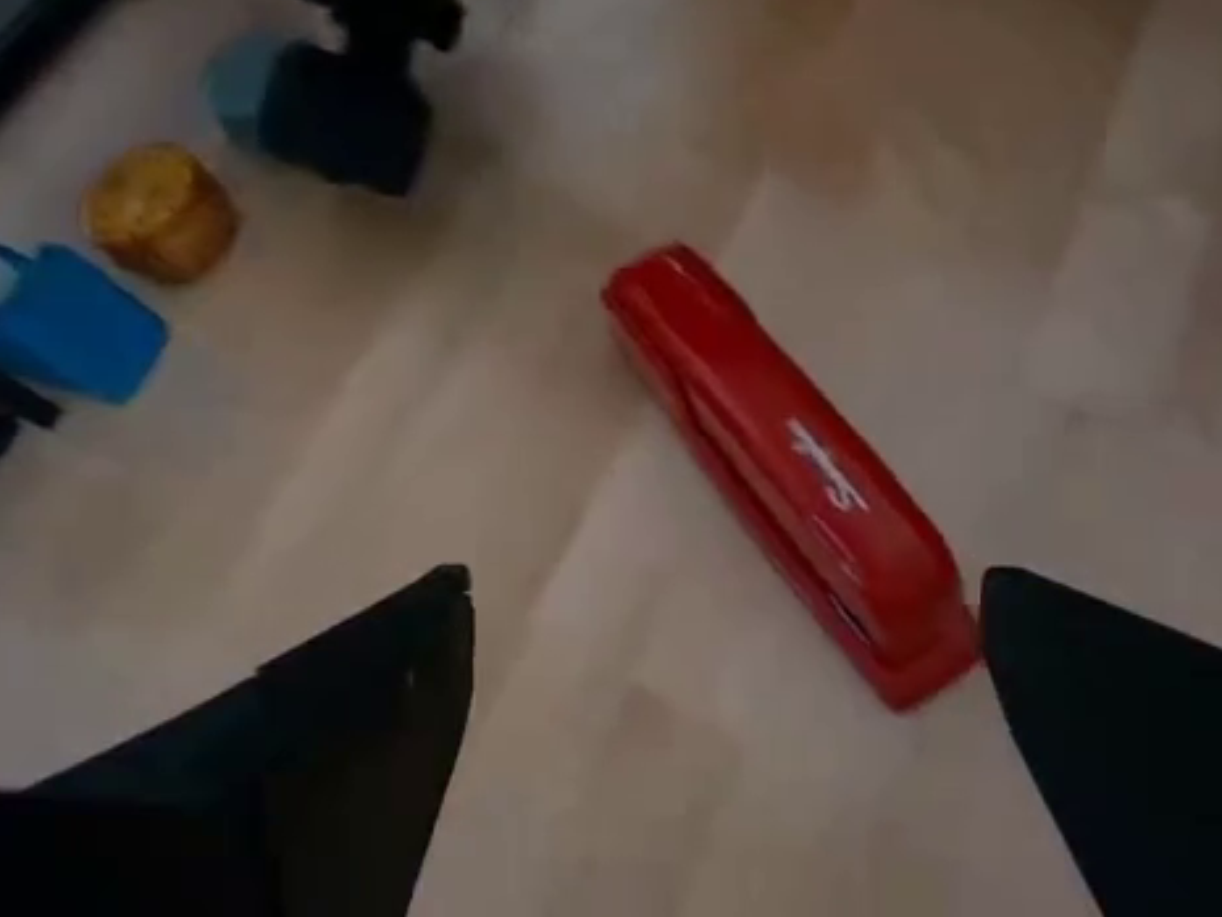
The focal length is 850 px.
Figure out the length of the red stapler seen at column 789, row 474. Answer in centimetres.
17.9 centimetres
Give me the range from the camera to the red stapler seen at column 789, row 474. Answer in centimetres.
26.2 centimetres
